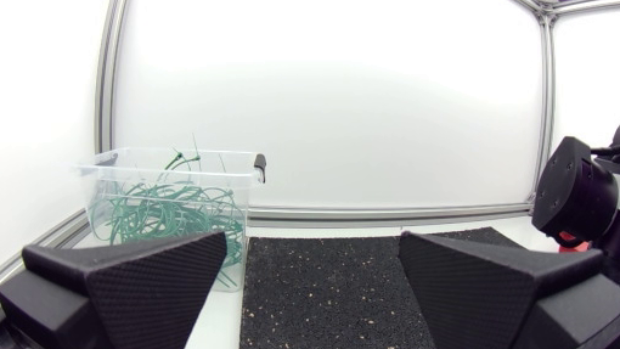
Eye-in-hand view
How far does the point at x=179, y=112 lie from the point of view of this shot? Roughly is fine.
around 57 centimeters
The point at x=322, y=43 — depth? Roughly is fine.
around 58 centimeters
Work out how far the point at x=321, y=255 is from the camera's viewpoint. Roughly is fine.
around 47 centimeters
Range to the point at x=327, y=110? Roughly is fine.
around 61 centimeters
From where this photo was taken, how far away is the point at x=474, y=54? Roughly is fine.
around 63 centimeters
